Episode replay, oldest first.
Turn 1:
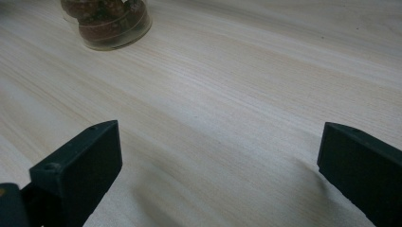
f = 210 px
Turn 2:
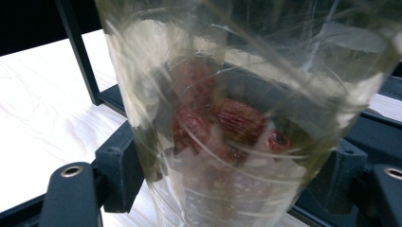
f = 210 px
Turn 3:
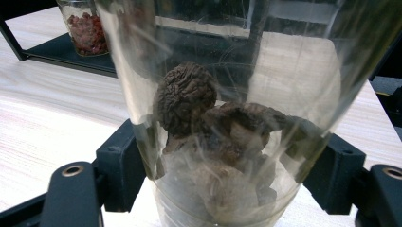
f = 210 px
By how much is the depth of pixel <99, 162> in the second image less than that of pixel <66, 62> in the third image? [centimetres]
26.8 cm

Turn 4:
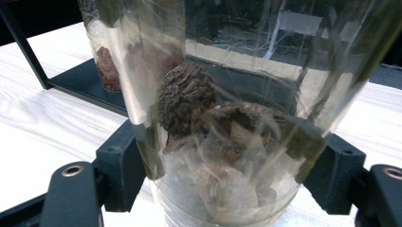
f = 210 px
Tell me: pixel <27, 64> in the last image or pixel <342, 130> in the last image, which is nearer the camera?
pixel <342, 130> in the last image

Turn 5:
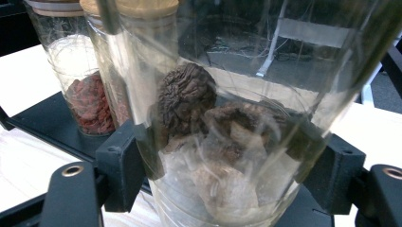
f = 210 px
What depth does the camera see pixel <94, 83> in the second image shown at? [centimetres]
about 25.2 cm

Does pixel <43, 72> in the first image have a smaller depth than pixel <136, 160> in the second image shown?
no

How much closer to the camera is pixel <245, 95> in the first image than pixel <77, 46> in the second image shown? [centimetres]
9.0 cm

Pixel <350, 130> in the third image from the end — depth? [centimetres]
about 24.1 cm

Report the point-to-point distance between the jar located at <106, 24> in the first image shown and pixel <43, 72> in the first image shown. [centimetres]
about 6.4 cm

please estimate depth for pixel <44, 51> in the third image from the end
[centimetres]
about 35.8 cm

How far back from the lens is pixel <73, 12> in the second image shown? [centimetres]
about 20.6 cm

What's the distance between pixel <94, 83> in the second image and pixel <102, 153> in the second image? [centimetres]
about 21.6 cm

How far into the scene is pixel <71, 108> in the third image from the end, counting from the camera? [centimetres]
about 26.4 cm

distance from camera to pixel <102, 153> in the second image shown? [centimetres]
about 6.7 cm

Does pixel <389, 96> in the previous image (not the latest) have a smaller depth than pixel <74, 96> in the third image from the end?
no

